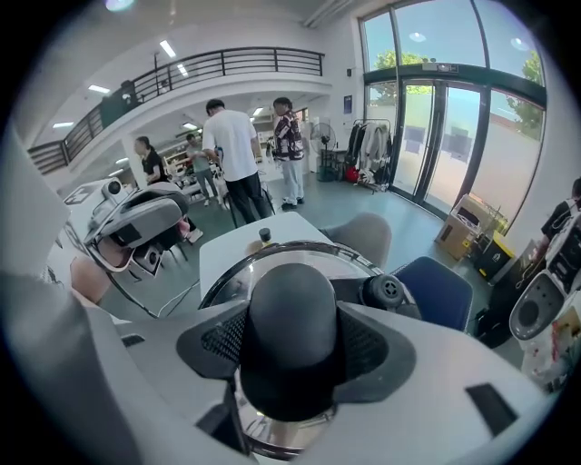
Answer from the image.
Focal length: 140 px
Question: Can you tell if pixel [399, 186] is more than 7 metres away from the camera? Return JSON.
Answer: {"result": false}

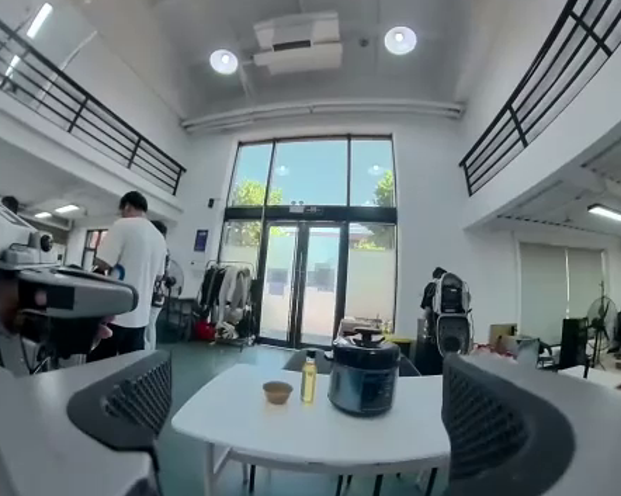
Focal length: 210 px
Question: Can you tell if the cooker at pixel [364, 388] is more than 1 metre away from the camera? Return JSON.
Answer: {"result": false}

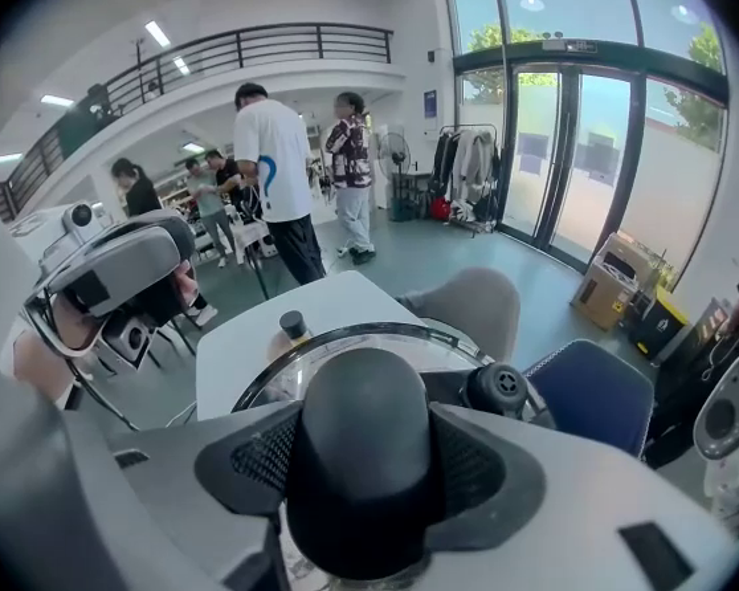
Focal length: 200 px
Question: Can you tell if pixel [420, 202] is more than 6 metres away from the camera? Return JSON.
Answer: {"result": false}

